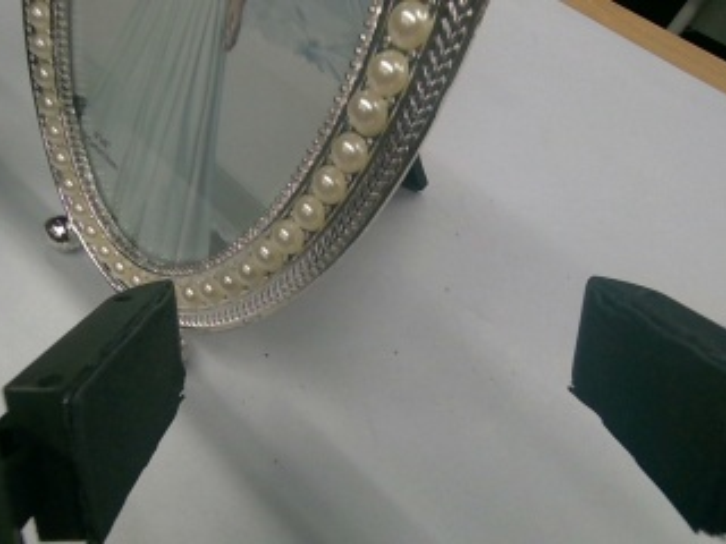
range the spot at (41,166) to the spot at (470,522) (centimetres) = 18.9
viewer distance to the spot at (94,112) (centimetres) = 13.5
the spot at (41,166) distance to camera (centimetres) = 17.6
